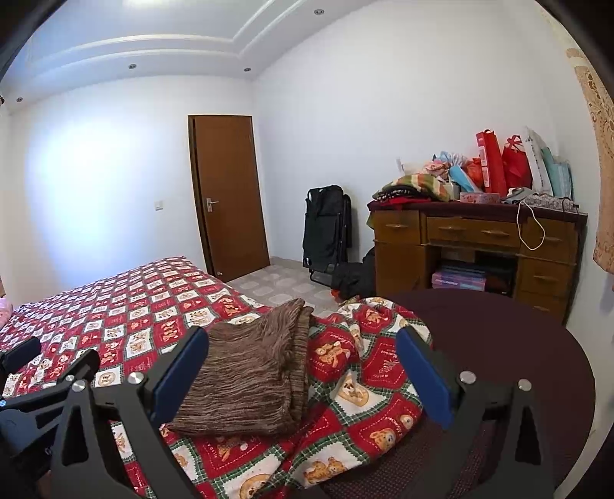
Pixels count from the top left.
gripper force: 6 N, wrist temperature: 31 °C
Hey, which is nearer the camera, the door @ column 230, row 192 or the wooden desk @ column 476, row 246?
the wooden desk

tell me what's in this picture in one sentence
it's a bedroom seen from between gripper fingers, with a patterned red blanket, a folded brown cloth, a closed door and a cluttered wooden desk.

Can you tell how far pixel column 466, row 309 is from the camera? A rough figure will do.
approx. 0.4 metres

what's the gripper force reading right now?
the gripper force is 6 N.

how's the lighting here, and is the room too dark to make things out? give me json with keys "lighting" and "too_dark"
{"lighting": "bright, with a glowing patch on the left wall", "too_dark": false}

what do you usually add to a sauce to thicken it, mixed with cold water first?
cornstarch

